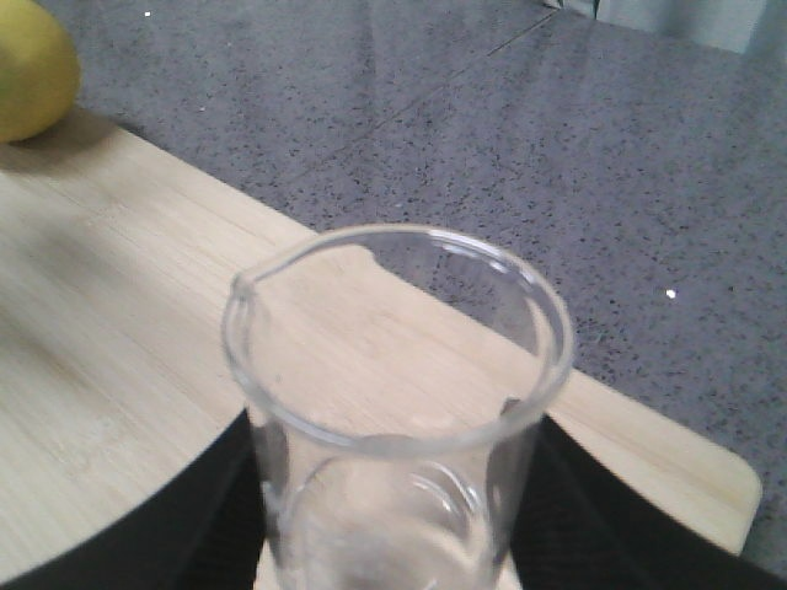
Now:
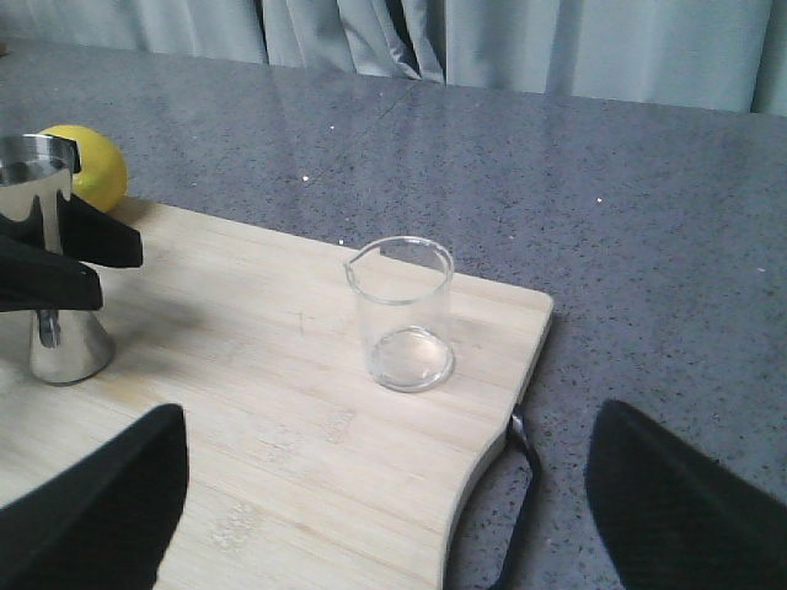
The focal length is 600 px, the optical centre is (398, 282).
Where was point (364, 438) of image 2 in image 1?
out of view
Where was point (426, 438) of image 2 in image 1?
out of view
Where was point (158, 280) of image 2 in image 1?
[55, 262]
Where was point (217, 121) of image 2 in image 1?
[267, 26]
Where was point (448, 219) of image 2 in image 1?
[562, 236]
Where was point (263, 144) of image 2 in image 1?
[316, 67]
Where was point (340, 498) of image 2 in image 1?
out of view
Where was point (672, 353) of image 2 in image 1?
out of view
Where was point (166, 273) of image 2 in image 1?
[74, 251]
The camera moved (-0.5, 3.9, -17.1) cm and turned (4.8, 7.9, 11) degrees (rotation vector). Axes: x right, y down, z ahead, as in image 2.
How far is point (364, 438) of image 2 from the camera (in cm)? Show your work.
Same point in image 1: out of view, so can't triangulate
Depth by eye ≈ 27.2 cm
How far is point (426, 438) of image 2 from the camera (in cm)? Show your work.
Same point in image 1: out of view, so can't triangulate
Depth by eye ≈ 27.0 cm
